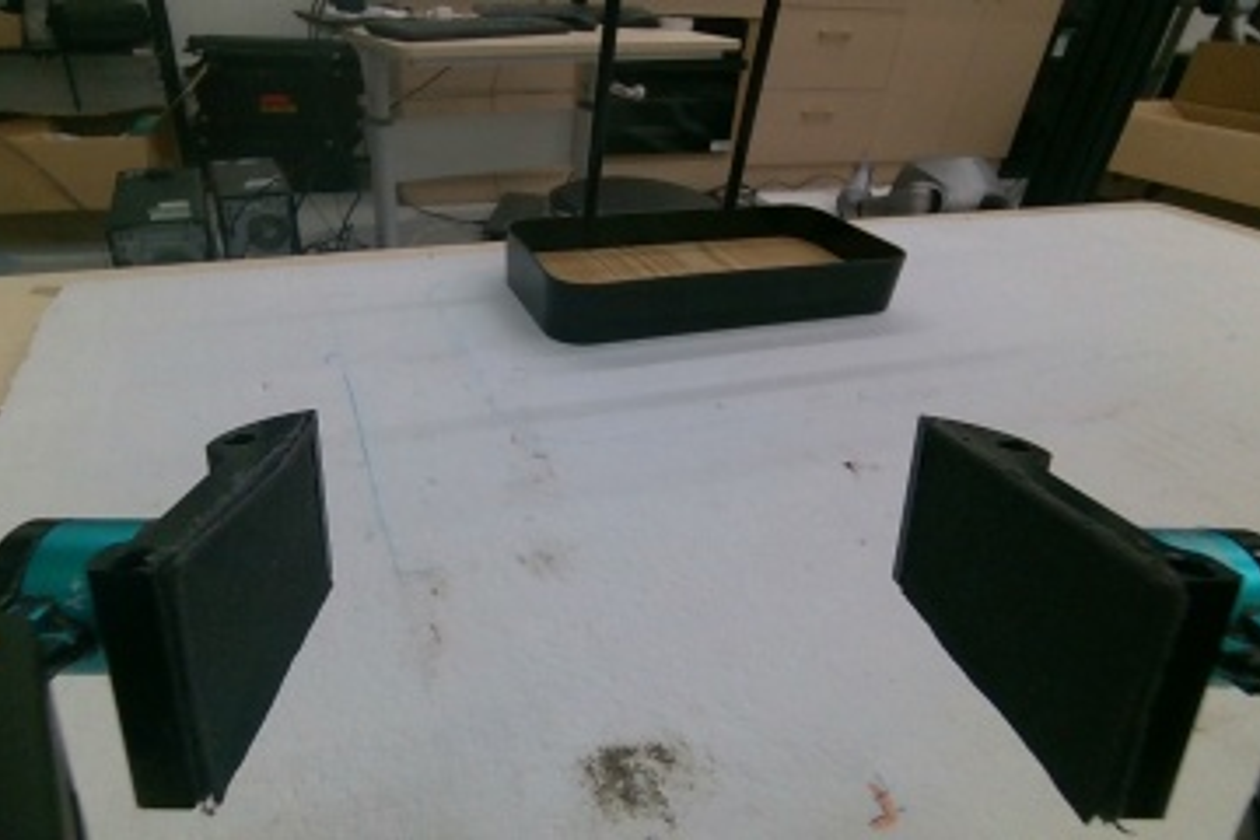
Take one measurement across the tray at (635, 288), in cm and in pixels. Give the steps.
Actual span ≈ 20.3 cm
Opposite edges: (509, 283), (900, 262)
Span in pixels = √((900 - 509)² + (283 - 262)²) = 392 px
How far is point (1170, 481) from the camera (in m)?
0.283
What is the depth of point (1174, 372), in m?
0.362
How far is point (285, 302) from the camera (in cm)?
38.9
